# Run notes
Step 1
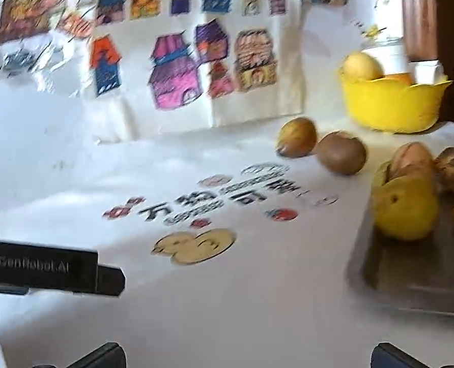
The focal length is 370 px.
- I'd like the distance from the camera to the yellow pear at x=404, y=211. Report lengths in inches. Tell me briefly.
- The depth is 10.4 inches.
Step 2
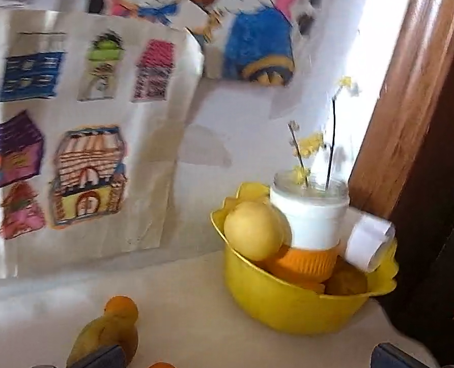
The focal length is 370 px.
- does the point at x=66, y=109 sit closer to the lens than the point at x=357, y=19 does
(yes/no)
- yes
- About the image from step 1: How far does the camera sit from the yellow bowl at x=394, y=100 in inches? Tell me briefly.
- The yellow bowl at x=394, y=100 sits about 21.8 inches away.
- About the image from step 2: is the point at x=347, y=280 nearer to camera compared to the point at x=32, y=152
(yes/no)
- no
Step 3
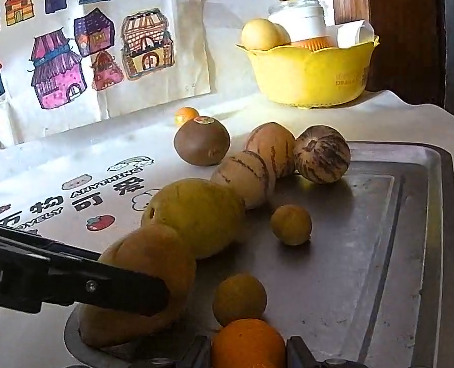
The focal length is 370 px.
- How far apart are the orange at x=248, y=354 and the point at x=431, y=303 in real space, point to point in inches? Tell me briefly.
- ~3.9 inches
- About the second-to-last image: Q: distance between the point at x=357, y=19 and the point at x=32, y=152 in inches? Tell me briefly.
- About 15.7 inches.
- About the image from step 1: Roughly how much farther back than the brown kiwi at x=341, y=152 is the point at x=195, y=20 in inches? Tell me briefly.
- It's 3.7 inches farther away.
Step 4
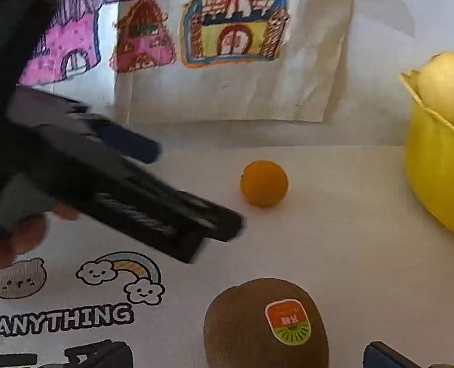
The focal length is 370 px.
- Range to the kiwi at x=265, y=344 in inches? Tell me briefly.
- Depth: 5.6 inches.
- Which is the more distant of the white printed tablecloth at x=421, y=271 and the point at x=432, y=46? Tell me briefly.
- The point at x=432, y=46 is deeper.
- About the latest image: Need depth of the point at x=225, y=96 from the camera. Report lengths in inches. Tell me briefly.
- Depth: 12.4 inches.
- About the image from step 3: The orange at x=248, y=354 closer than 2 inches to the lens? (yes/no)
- no
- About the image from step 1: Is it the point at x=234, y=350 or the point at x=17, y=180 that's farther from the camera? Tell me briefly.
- The point at x=17, y=180.
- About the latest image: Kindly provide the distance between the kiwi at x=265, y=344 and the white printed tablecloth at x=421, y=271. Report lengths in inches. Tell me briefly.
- It comes to 6.1 inches.
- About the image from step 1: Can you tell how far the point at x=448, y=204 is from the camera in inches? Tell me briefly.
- About 13.6 inches.
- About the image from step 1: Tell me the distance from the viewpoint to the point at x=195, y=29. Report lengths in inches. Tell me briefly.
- Its depth is about 20.9 inches.
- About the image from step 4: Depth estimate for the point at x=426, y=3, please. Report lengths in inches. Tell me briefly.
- 11.5 inches, roughly.
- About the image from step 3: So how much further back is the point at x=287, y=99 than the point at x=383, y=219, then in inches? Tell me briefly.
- It's 11.4 inches farther away.
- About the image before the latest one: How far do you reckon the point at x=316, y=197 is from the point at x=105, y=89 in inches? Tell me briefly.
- About 14.8 inches apart.
